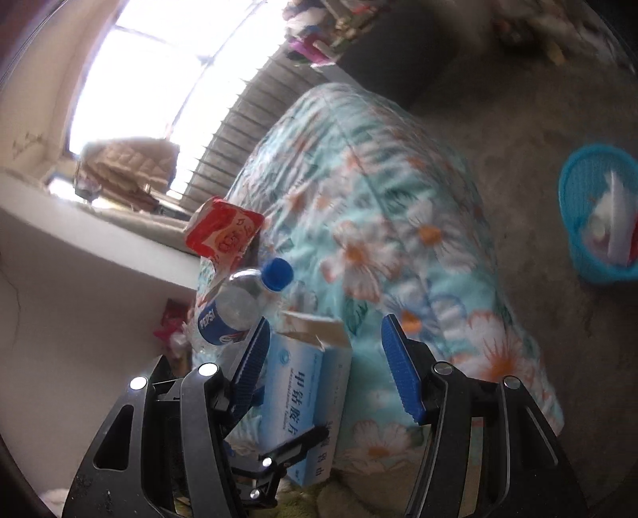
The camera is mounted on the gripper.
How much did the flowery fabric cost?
The photo doesn't show what the flowery fabric cost.
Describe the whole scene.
A black gripper with blue pads reaches toward a surface covered in light blue floral fabric, where a clear bottle, a blue and white box and a red packet sit close together. A bright window with bars is at the upper left, and a blue basket holding some items stands on the grey floor at the right.
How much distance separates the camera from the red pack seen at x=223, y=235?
about 37.9 cm
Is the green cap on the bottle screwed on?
The cap on the bottle is blue, not green, and it appears to be on the bottle.
